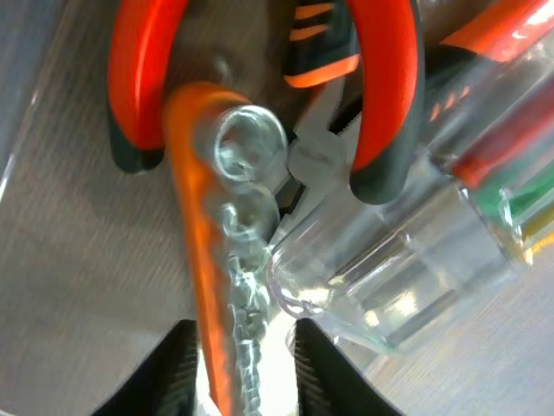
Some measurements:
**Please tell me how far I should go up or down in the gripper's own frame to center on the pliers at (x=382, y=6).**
Up: 2.9 in

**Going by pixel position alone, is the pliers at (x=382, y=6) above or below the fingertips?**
Above

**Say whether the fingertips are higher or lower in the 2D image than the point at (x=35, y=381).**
Higher

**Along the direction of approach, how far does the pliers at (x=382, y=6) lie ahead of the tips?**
Approximately 0.2 in

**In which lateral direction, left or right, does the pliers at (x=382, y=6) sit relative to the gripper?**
Right

